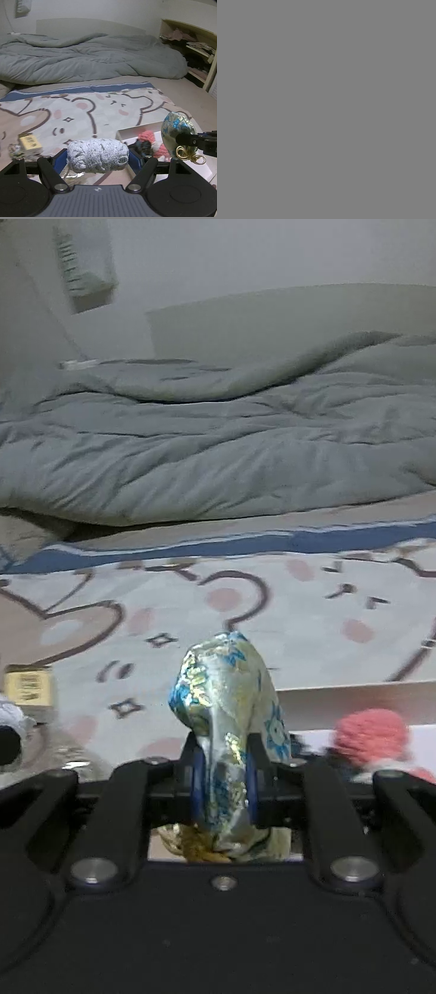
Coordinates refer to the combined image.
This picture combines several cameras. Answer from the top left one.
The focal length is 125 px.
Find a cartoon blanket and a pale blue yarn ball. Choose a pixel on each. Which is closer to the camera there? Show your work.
Cartoon blanket: pixel (71, 115), depth ≈ 44.8 cm
Pale blue yarn ball: pixel (98, 156), depth ≈ 12.2 cm
Comparison: 12.2 < 44.8
Closer to the camera: pale blue yarn ball
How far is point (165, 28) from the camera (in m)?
1.062
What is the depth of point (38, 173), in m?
0.088
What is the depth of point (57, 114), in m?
0.441
